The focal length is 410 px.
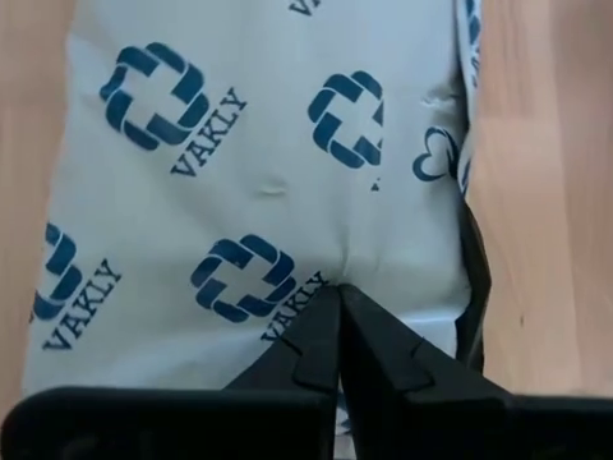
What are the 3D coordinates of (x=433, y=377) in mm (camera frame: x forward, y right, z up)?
(61, 19, -22)

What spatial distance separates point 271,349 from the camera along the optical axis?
0.228 feet

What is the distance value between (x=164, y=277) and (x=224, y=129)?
40 mm

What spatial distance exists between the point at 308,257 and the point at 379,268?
0.79 inches

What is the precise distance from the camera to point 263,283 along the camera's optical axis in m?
0.106

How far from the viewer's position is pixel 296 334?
0.075m

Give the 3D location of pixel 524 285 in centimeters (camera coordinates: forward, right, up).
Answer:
(14.3, 7.3, -1.9)

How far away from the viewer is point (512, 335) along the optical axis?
0.142m

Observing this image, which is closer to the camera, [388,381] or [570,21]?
[388,381]

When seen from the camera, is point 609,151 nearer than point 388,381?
No

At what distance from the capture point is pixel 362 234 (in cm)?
11.0

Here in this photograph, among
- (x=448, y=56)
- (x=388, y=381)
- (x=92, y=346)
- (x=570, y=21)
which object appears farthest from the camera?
(x=570, y=21)

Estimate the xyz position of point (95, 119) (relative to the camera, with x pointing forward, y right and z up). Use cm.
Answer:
(10.1, -5.3, 2.8)

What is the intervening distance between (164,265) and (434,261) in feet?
0.239

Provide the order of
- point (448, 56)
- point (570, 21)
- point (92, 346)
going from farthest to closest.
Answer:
point (570, 21), point (448, 56), point (92, 346)

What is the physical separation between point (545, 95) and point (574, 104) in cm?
1.2

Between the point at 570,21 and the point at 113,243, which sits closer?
the point at 113,243

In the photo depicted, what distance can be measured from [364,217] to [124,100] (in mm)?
68

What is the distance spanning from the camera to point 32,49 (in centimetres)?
10.2

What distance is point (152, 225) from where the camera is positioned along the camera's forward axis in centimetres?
10.1

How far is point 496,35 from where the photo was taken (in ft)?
0.454

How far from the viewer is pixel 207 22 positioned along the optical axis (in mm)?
104

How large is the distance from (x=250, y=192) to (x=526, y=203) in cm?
9.6
